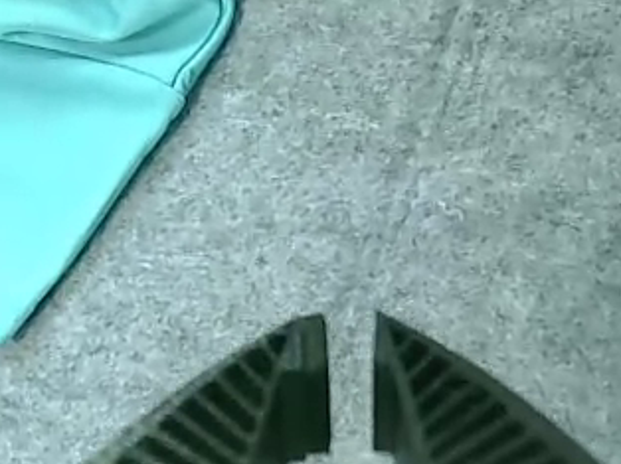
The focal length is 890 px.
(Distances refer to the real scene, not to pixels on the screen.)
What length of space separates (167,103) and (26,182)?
0.06m

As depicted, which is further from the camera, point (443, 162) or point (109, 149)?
point (109, 149)

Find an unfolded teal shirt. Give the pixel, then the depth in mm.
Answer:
(6, 10), 300 mm

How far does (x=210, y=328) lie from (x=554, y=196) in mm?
114

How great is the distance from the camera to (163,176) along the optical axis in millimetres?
296

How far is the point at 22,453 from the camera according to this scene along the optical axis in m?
0.30

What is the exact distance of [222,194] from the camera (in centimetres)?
28.9

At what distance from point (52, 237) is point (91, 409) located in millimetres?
57

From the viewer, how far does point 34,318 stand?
0.31 metres

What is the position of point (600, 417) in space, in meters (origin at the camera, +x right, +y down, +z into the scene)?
(0.080, 0.051, 0.243)

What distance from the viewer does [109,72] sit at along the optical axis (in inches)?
11.75

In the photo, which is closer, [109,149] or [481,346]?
[481,346]

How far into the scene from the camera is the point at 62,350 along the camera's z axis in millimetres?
301

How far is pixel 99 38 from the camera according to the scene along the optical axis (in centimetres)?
29.5

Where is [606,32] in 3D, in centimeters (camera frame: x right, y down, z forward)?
(8.7, -5.9, 25.6)

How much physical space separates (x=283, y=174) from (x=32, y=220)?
8.6 centimetres

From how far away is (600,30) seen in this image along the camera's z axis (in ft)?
0.84
